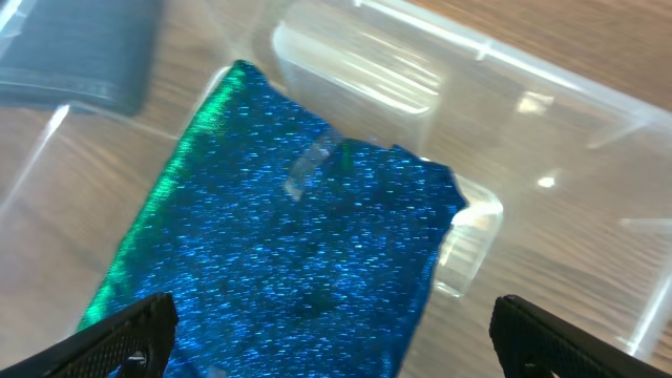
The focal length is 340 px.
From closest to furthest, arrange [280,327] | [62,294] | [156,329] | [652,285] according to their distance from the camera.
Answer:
[156,329] → [280,327] → [652,285] → [62,294]

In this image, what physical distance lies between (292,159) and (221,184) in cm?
4.8

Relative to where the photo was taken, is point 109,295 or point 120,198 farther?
point 120,198

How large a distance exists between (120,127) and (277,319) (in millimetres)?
211

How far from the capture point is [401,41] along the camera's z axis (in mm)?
147

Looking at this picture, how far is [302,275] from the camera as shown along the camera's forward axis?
195 millimetres

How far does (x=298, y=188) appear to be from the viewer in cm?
20.1

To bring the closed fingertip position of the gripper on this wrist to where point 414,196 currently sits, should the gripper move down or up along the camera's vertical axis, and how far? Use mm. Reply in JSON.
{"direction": "up", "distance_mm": 30}

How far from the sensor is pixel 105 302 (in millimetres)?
217

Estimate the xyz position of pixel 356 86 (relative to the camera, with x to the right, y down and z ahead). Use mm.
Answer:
(11, -49, 164)

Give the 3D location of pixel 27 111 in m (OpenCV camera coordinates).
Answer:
(-0.265, -0.066, 0.293)

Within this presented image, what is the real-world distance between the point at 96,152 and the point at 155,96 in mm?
69

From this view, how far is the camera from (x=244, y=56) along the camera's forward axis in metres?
0.278

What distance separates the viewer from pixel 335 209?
19.6 cm

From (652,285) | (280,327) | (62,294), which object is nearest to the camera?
(280,327)

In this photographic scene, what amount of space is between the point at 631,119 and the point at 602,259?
102mm

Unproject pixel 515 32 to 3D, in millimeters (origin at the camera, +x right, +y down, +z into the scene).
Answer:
(138, -118, 255)

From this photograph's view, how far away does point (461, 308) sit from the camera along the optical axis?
23.5 cm

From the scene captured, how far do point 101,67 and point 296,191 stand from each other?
7.08 inches

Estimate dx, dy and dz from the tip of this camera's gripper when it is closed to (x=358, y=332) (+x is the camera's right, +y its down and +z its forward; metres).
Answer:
(0.014, 0.045, 0.092)

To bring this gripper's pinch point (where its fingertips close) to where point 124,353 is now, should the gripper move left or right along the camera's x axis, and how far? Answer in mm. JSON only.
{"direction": "left", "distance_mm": 45}

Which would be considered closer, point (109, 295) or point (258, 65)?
point (109, 295)

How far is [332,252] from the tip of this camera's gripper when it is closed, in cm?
9.9

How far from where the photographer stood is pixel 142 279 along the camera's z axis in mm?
213

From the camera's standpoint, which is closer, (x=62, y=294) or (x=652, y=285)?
(x=652, y=285)

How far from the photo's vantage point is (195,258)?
0.207 meters

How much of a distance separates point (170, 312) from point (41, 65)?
0.255 meters
